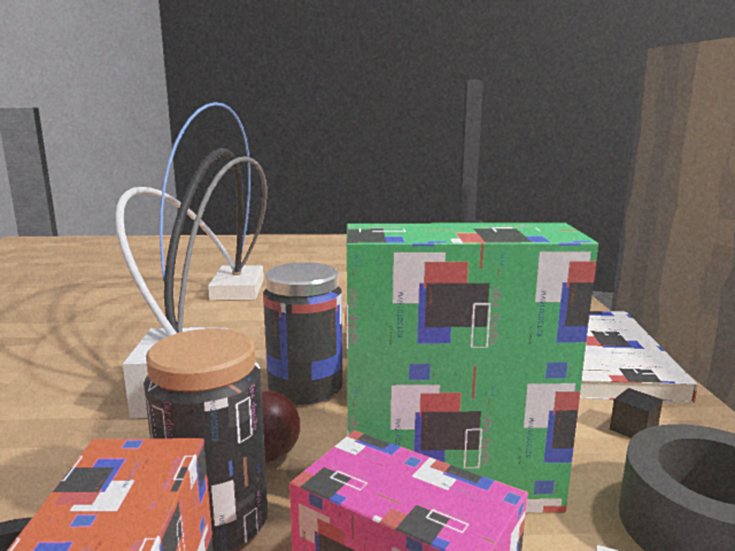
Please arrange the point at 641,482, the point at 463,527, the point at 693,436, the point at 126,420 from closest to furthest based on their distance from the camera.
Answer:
the point at 463,527 < the point at 641,482 < the point at 693,436 < the point at 126,420

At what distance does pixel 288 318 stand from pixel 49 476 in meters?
0.227

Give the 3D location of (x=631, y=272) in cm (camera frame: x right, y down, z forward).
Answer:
(55.5, -0.6, 126.2)

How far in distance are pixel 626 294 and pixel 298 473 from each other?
101.8 centimetres

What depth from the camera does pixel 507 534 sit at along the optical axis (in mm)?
313

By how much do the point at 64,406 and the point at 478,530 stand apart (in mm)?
438

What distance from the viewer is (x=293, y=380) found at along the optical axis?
56.6 cm

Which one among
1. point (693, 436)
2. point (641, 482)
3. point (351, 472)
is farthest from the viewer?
point (693, 436)

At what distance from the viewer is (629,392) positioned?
54.3 centimetres

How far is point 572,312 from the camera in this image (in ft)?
1.269

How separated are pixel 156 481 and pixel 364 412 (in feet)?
0.463

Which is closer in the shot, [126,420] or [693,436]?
[693,436]

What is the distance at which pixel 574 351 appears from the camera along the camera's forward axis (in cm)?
39.5

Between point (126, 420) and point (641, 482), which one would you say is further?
point (126, 420)

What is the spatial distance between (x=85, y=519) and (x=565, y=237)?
0.315m

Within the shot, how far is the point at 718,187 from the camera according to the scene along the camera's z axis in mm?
967

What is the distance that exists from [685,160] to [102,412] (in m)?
1.007

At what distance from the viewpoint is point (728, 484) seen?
1.437 feet

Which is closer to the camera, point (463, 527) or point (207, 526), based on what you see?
point (463, 527)

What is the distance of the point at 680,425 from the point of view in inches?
17.97

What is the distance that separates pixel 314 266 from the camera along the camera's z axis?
0.589 meters

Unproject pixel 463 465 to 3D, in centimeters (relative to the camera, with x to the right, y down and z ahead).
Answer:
(6.7, 13.2, 41.8)

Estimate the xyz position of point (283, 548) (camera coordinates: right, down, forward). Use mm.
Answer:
(-56, 181, 398)
